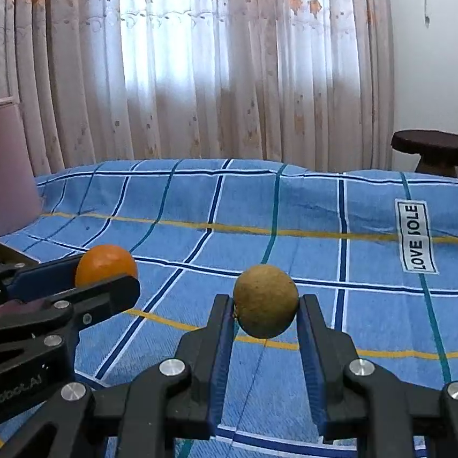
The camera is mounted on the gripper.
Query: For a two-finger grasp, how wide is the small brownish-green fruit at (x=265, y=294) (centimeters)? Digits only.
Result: 2.2
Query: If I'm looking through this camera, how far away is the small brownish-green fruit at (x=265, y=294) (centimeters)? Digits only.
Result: 11.0
